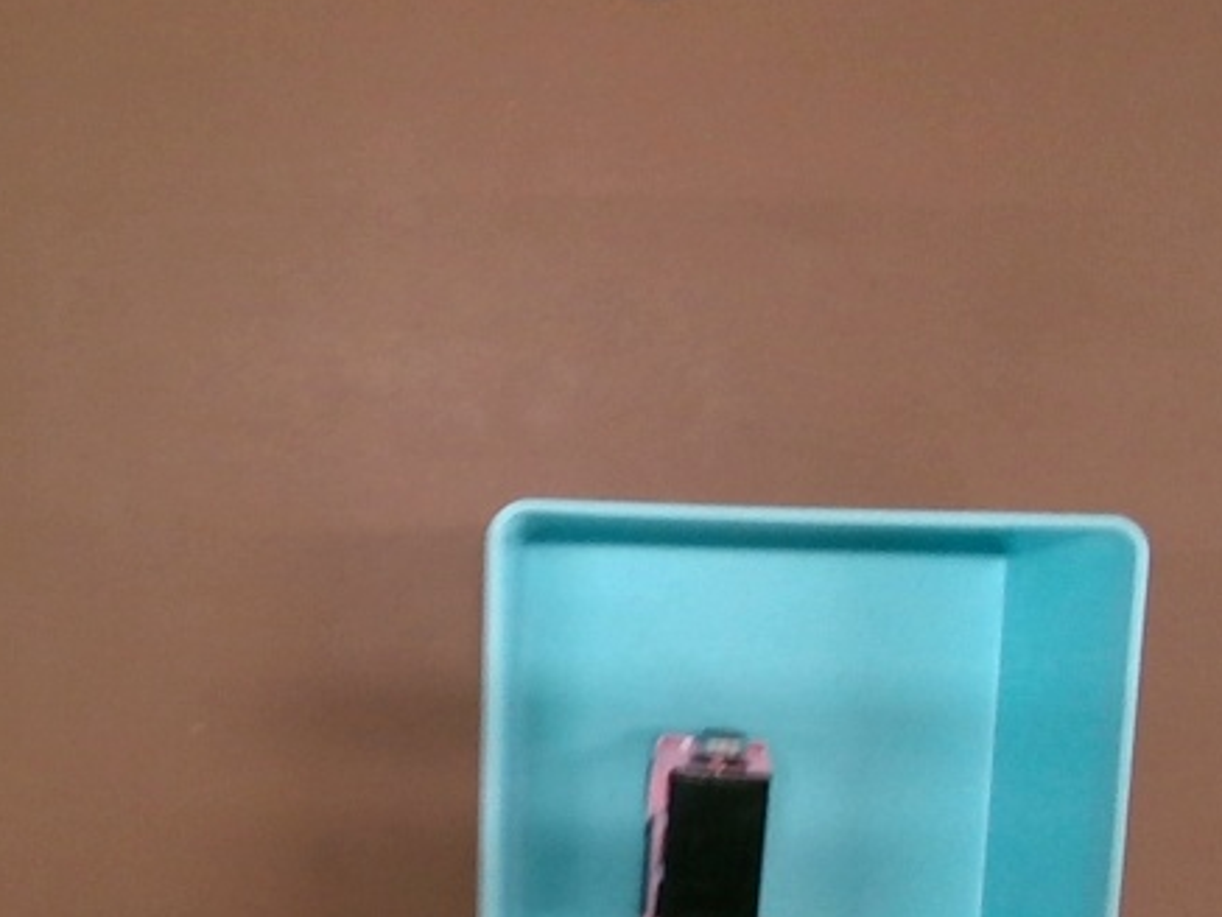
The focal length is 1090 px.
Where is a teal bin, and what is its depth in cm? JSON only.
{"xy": [803, 524], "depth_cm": 40.8}
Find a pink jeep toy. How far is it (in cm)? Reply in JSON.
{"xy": [706, 868], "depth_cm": 45.6}
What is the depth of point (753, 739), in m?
0.50
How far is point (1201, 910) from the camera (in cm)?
50.6
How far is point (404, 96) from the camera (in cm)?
47.9
